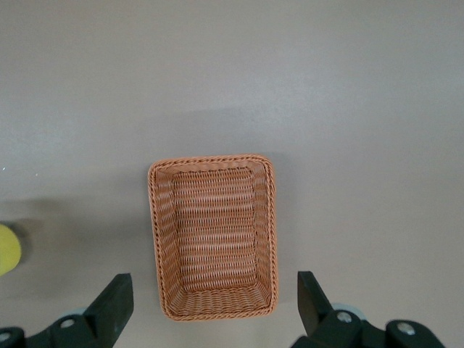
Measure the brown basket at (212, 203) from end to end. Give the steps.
True size ~ 33.8 cm
Edges: (209, 157), (219, 317)
Size in pixels = sqrt((219 - 209)**2 + (317 - 157)**2) = 160 px
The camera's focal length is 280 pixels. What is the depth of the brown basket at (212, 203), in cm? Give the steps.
Depth = focal length * true size / size in pixels = 280 * 33.8 / 160 = 59.1 cm
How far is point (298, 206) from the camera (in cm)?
61.3
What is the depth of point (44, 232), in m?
0.62
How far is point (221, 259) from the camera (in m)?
0.63
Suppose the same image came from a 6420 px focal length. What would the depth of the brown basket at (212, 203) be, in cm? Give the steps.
Depth = focal length * true size / size in pixels = 6420 * 33.8 / 160 = 1356.2 cm
